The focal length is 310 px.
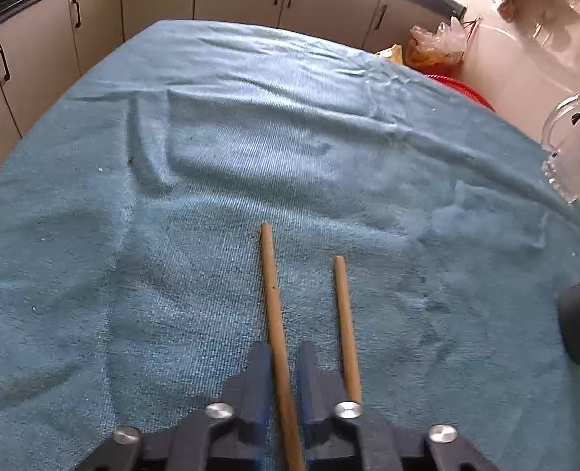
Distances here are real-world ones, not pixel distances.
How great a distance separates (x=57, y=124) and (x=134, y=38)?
0.604 ft

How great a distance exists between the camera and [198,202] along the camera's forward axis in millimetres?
162

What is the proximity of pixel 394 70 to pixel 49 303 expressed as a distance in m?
0.42

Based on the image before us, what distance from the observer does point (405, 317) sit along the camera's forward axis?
5.90 inches

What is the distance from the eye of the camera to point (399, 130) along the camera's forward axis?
0.25 metres

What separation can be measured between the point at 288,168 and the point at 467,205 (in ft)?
0.48

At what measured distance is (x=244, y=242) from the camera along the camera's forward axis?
15.4 cm

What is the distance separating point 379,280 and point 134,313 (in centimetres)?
12.5

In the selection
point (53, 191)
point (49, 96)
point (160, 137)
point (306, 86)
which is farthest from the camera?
point (49, 96)

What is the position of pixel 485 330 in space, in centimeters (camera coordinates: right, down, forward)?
(12.4, 5.6, 15.7)

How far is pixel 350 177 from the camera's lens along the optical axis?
0.20 meters

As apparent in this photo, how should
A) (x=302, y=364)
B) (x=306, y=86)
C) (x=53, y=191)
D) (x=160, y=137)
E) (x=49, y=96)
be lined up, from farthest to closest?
(x=49, y=96)
(x=306, y=86)
(x=160, y=137)
(x=53, y=191)
(x=302, y=364)

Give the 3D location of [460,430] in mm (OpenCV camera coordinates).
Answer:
(93, 100, 119)

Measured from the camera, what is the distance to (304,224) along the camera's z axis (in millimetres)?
168

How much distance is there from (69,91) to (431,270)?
12.99 inches

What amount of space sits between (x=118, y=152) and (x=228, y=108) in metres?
0.09

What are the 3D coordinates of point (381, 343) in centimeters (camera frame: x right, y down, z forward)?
(4.6, 5.3, 13.9)

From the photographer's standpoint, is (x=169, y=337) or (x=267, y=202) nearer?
(x=169, y=337)

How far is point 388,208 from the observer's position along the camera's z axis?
0.628 ft

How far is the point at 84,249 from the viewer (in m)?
0.13

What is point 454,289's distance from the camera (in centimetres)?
16.7

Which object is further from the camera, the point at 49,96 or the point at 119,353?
the point at 49,96
